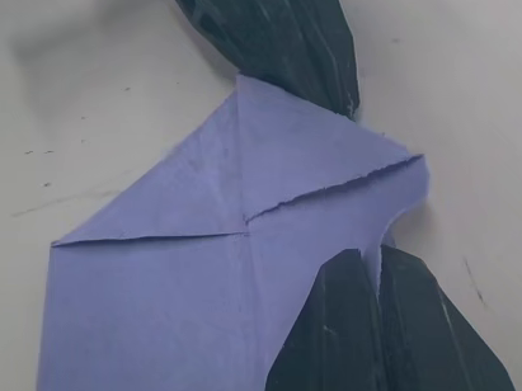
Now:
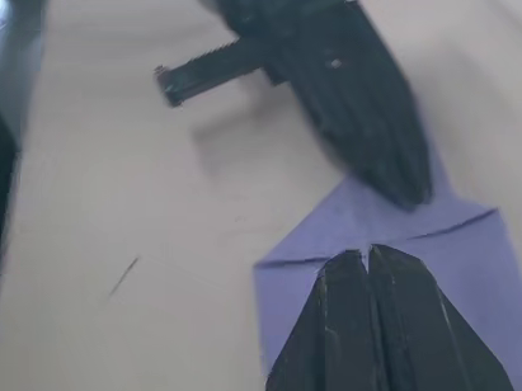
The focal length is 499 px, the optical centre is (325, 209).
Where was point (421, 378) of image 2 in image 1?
on the gripper
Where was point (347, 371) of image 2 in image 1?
on the gripper
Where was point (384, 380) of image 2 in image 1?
on the gripper
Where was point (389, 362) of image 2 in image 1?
on the gripper
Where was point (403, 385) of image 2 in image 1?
on the gripper
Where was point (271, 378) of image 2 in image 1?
on the gripper
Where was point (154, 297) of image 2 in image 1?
out of view
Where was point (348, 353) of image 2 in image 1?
on the gripper
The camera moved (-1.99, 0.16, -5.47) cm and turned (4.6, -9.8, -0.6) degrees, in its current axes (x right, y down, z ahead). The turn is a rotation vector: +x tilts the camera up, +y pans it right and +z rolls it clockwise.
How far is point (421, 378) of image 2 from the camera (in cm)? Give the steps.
In image 1: it moves with the camera, so can't triangulate
Estimated depth ≈ 6.2 cm
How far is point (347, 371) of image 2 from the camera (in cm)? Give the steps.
In image 1: it moves with the camera, so can't triangulate
Estimated depth ≈ 6.3 cm
